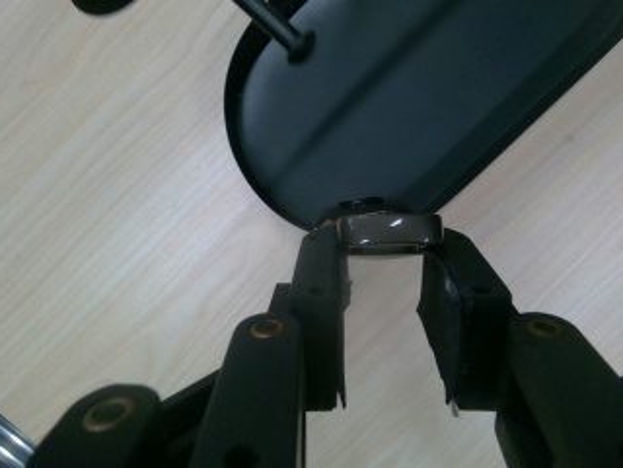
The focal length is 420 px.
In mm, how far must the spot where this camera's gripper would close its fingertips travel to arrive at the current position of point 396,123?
175

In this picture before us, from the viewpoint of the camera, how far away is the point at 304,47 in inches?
10.31

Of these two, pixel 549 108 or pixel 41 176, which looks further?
pixel 41 176

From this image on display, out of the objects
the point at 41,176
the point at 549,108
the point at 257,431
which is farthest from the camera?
the point at 41,176

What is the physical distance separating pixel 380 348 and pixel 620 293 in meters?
0.17

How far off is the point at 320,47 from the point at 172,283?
0.586 feet

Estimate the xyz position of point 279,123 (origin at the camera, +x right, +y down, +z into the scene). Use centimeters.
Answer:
(-2.0, -6.9, 26.9)

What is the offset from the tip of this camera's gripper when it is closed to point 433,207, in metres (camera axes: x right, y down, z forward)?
(0.061, -0.025, 0.157)

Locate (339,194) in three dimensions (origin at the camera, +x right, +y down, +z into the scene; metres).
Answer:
(0.019, -0.026, 0.273)

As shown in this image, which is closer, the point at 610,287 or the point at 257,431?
the point at 257,431

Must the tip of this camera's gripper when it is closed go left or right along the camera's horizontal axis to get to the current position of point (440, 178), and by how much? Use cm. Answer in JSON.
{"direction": "right", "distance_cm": 6.6}

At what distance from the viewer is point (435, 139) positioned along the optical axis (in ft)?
0.87

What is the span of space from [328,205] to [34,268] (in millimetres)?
198

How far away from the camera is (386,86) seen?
10.34 inches

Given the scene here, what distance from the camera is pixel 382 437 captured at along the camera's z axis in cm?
29.3

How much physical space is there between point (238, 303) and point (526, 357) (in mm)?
239

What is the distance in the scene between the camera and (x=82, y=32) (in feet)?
0.89

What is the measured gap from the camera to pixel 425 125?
10.43 inches

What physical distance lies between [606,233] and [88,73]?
1.149ft

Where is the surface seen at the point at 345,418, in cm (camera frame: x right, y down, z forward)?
(2.4, 12.8, 29.3)

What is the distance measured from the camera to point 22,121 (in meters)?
0.28

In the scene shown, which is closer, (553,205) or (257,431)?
(257,431)

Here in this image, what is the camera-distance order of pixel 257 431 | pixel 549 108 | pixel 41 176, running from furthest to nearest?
1. pixel 41 176
2. pixel 549 108
3. pixel 257 431

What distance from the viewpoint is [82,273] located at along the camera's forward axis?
28.9cm

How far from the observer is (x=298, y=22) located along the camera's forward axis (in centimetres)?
26.0

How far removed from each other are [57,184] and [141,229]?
60 millimetres

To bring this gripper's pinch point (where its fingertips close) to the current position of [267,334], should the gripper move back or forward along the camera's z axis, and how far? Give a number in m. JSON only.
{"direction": "back", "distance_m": 0.041}
